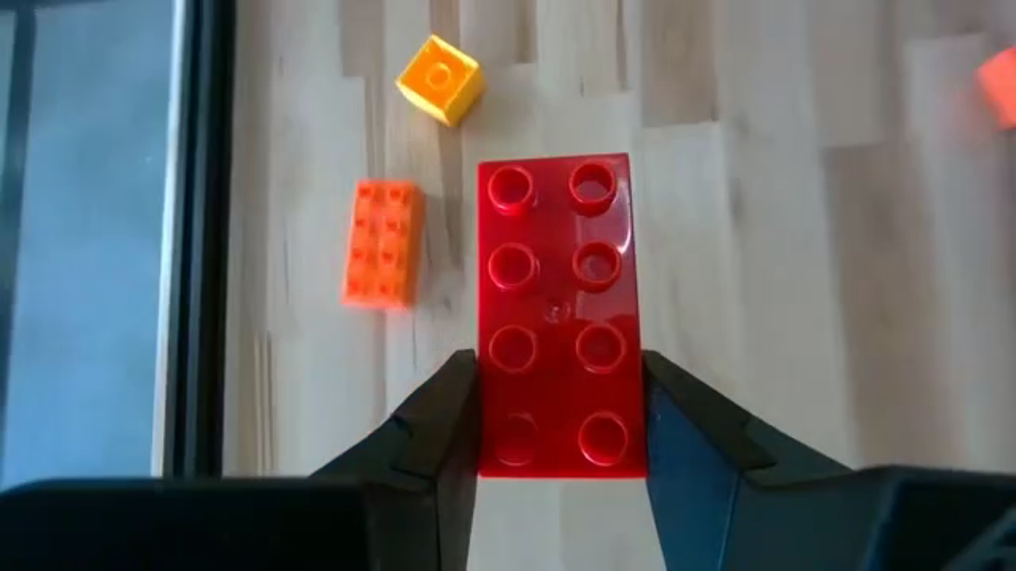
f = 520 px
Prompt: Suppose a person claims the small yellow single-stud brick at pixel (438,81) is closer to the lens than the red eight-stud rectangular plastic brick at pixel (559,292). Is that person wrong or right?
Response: Wrong

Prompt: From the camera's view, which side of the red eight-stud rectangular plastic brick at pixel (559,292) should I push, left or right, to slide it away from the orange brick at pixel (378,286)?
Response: Left

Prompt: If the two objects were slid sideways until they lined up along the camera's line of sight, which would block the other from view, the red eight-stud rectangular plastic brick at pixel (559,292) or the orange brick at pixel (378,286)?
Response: The red eight-stud rectangular plastic brick

